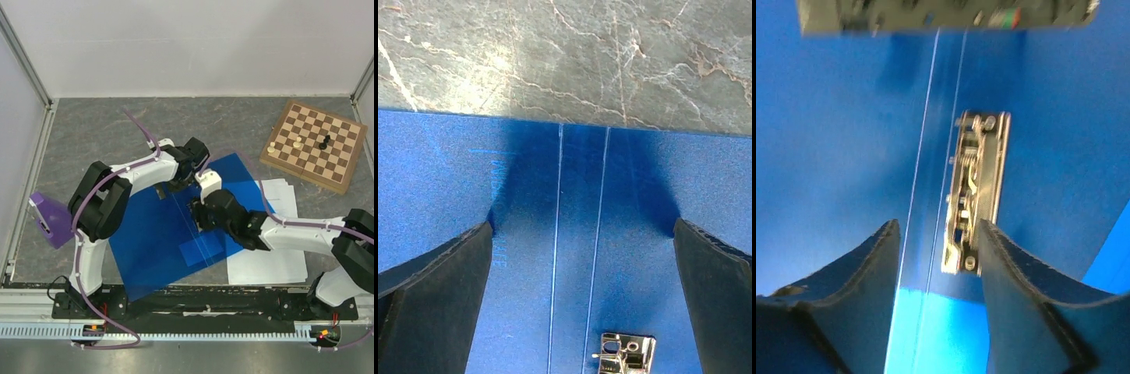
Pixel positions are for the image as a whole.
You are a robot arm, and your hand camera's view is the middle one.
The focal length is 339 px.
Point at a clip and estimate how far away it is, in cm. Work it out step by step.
Location: (625, 351)
Opposite edges: (599, 353), (654, 353)
Size in pixels = 654 - 599 = 55 px
Actual size ≈ 2.7 cm
Depth = focal length · actual size / size in pixels = 339 · 2.7 / 55 = 16.6 cm
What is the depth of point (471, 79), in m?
0.124
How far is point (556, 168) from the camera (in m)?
0.136
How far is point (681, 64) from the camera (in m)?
0.121
